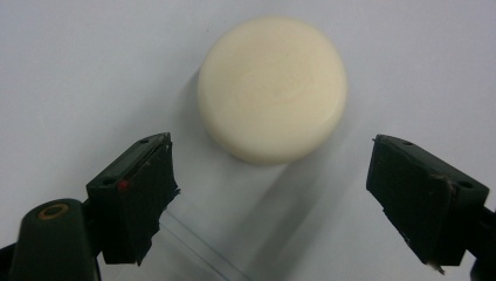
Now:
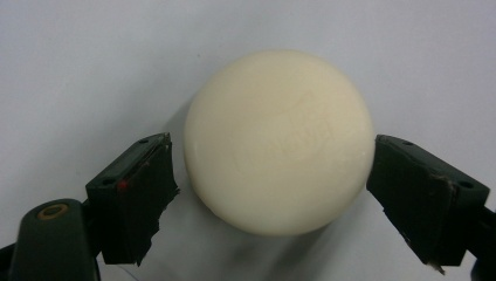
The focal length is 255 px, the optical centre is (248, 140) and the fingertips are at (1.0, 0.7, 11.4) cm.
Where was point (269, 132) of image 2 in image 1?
[262, 79]
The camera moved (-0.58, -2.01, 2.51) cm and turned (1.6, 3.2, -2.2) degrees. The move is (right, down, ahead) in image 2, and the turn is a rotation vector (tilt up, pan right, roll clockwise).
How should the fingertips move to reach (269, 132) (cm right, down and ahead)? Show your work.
Same point in image 1: (262, 79)
Lens distortion: small
With the camera's turn undone = (262, 79) rotated by (-1.6, -3.2, 2.2) degrees = (250, 87)
Shift in y = 87 - 132 = -45 px
Pixels from centre = 87 - 140 = -53 px
Depth = (focal length * move down - pixels from centre * move ahead) / shift = (255 * (-2.01) - (-53) * 2.51) / (-45) = (-512.55 - (-133.03)) / (-45) = -379.52 / (-45) = 8.4 cm
Right of the camera = (x - centre x) * depth / focal length = (269 - 248) * 8.4 / 255 = 0.7 cm
Down from the camera = (y - centre y) * depth / focal length = (132 - 140) * 8.4 / 255 = -0.3 cm
From the fingertips = (right, down, depth) - fingertips = (0.7, -0.3, 8.4) - (1.0, 0.7, 11.4) = (-0.3, -1.0, -3.0) cm
Would the fingertips close on that exact spot? no
